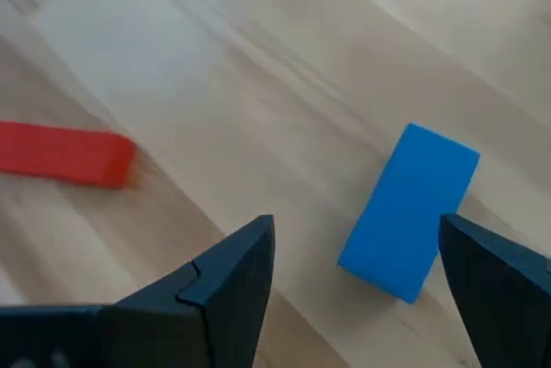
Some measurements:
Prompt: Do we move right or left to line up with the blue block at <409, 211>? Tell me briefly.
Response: Right!

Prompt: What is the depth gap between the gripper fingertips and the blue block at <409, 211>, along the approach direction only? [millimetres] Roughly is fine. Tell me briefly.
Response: 22 millimetres.

